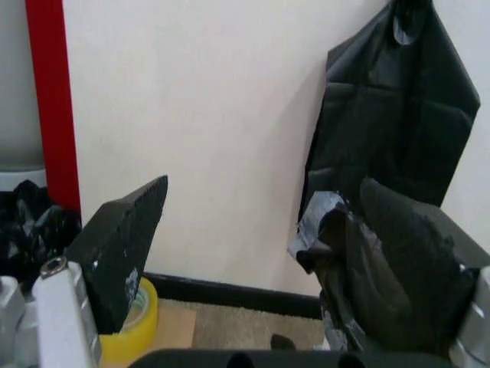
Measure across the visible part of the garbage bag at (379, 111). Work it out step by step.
True size ≈ 27.4 cm
Edges: (323, 100), (470, 130)
Size in the image = √((470 − 323)² + (130 − 100)²) = 150 px
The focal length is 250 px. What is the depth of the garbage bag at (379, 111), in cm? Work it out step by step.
Depth = focal length × true size / size in the image = 250 × 27.4 / 150 = 45.7 cm
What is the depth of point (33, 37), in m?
0.572
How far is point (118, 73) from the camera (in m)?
0.472
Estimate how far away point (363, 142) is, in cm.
48.7
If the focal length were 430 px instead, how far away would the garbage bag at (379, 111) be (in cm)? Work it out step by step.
Depth = focal length × true size / size in the image = 430 × 27.4 / 150 = 78.5 cm
